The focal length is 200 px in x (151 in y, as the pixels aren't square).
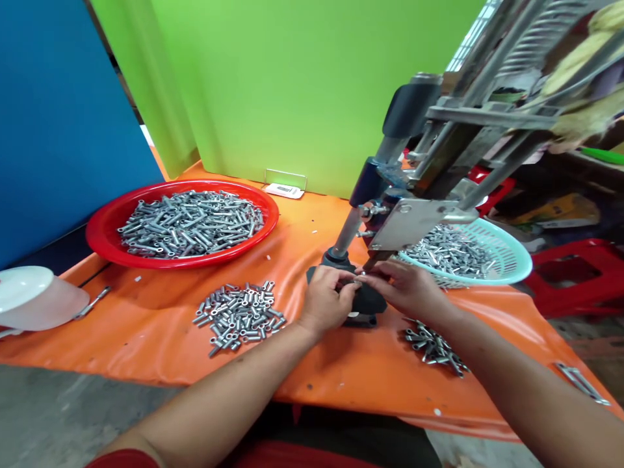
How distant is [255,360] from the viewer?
0.24m

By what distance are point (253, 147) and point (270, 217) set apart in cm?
36.7

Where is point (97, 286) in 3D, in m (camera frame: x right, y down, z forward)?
(-0.390, 0.127, 0.336)

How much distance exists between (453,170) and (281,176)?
0.59 m

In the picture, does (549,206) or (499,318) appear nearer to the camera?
(499,318)

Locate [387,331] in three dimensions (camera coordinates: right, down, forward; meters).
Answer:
(0.126, 0.218, 0.356)

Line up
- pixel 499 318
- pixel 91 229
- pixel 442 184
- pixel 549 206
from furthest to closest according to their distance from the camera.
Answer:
pixel 549 206 > pixel 499 318 > pixel 91 229 > pixel 442 184

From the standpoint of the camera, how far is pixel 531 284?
1266 mm

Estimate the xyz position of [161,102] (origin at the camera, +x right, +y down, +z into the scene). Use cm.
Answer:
(-40.0, -46.6, 50.0)

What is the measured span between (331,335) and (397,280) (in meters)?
0.18

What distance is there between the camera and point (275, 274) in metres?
0.41

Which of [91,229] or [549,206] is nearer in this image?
[91,229]

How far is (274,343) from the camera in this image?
0.828 ft

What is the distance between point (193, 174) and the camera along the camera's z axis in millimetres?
682

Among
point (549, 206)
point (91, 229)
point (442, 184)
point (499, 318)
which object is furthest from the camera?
point (549, 206)

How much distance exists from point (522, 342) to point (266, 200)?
60.3 centimetres

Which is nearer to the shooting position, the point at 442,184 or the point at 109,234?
the point at 442,184

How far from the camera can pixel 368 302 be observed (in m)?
0.36

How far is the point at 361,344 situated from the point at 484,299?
0.28 meters

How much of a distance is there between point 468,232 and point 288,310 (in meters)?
0.52

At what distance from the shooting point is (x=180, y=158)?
650 mm

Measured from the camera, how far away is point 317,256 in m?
0.47

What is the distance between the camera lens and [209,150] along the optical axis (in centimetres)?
62.6
